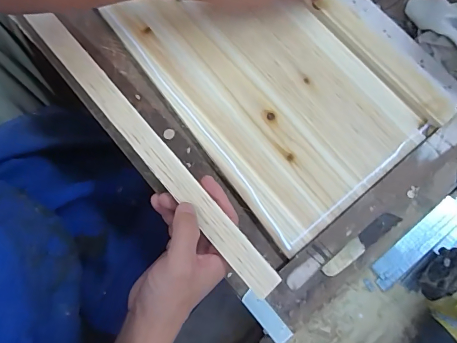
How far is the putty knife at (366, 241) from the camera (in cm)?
38.6
